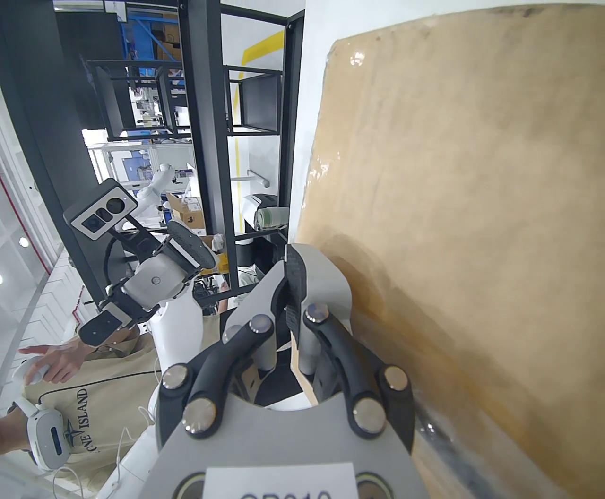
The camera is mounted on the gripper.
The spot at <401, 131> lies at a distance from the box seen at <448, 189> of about 2.5 cm.
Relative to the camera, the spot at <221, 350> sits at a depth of 7.3 cm.
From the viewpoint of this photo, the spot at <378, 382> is 6.6 cm away.
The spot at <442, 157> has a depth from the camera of 6.3 cm.
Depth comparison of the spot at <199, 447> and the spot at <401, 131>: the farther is the spot at <401, 131>.
